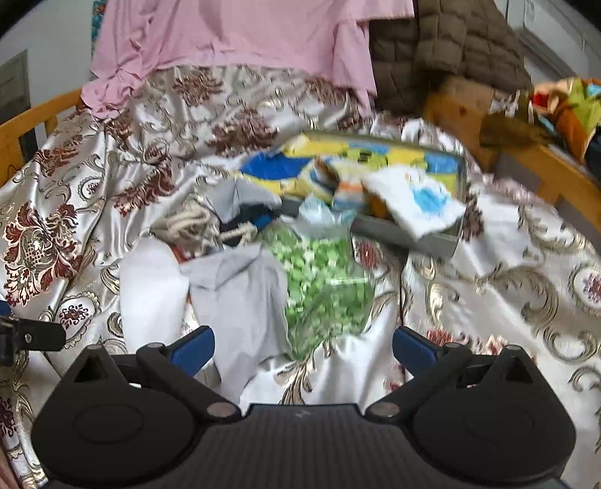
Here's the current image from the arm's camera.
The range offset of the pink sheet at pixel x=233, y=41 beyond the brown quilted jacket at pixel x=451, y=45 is 27.7 centimeters.
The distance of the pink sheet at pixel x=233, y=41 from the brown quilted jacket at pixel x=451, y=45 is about 74.0 centimeters.
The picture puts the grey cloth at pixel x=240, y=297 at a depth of 23.7 centimeters.
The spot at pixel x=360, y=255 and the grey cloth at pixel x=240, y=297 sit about 16.7 centimeters from each other.
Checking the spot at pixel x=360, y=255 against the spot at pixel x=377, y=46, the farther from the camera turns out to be the spot at pixel x=377, y=46.
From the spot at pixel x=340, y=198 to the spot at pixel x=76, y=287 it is 35.5 centimeters.
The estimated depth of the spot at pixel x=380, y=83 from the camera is 70.7 centimeters.
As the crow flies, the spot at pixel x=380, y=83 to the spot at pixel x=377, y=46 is 14.6 centimeters.
